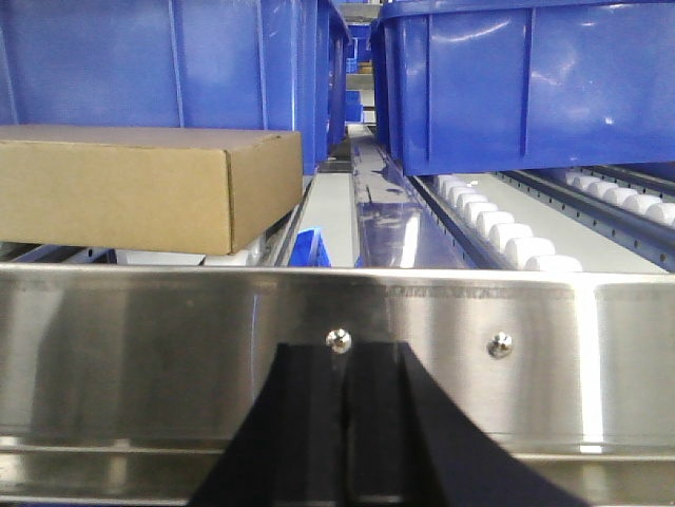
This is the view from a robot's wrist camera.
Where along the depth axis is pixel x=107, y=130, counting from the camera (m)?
0.369

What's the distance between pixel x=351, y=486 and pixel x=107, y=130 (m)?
0.357

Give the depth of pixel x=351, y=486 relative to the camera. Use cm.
7.1

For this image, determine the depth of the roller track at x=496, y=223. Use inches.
14.9

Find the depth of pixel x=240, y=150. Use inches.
10.7

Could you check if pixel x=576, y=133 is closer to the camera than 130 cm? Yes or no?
yes

